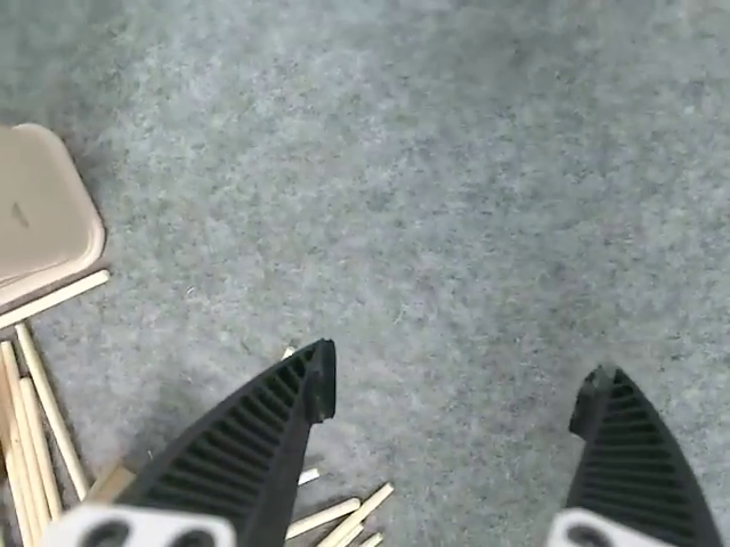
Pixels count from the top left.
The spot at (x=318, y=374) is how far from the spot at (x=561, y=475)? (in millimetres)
179 millimeters

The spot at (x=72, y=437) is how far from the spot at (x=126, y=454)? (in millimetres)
29 millimeters

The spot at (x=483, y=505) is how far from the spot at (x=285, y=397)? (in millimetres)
182 millimeters

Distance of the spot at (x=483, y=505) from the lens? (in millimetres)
253 millimeters

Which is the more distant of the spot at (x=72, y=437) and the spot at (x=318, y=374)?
The spot at (x=72, y=437)

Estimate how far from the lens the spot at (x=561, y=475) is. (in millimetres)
248 millimeters

